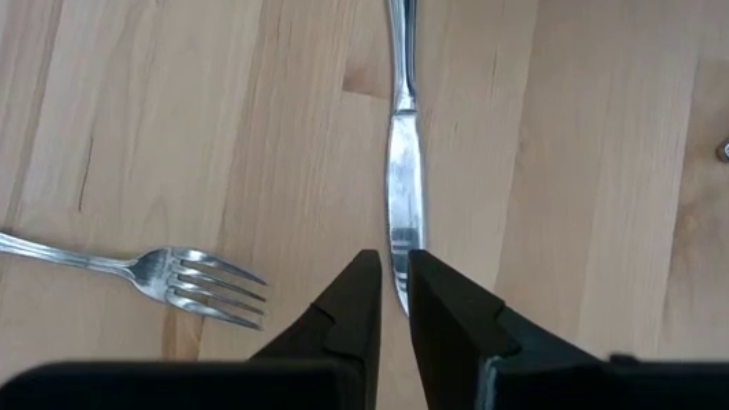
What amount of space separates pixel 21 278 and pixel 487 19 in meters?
0.262

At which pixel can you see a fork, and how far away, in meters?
(196, 284), 0.209 meters

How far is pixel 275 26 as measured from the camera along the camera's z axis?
8.64 inches

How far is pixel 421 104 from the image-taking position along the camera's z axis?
0.227 metres

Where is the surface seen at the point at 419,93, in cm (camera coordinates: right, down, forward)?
(2.8, -5.7, 22.7)

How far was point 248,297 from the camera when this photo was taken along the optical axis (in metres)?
0.213

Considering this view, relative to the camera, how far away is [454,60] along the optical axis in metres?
0.230

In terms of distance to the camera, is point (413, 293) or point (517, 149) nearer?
point (413, 293)

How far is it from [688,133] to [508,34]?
0.113 metres

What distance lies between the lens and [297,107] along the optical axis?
219mm

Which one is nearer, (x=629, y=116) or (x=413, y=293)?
(x=413, y=293)

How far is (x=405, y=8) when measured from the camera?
0.226 meters

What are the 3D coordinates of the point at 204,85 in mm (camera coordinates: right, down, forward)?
(-79, -59, 214)

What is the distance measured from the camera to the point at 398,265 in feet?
0.723

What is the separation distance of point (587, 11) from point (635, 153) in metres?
0.080

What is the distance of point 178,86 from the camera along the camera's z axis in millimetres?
213

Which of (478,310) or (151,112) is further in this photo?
(151,112)

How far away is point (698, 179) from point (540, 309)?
0.370ft
